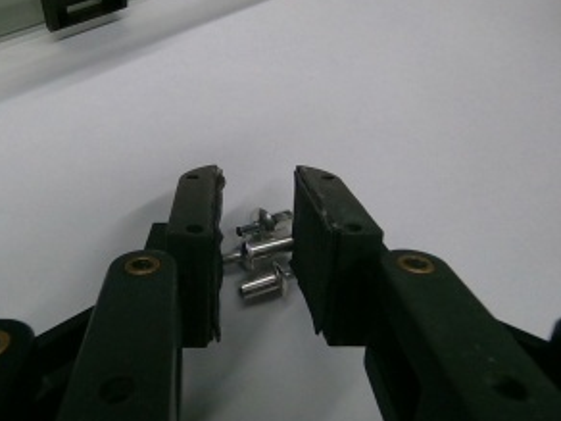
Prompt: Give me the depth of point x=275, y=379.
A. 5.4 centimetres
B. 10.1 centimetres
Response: B

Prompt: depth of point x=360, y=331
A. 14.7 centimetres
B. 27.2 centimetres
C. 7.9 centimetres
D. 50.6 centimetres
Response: C

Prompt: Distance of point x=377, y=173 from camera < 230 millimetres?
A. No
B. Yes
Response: B

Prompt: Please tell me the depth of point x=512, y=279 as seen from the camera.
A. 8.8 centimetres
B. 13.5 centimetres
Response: B

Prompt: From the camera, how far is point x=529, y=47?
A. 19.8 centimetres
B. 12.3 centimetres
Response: A

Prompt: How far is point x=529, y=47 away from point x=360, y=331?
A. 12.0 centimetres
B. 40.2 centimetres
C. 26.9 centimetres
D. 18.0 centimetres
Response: D

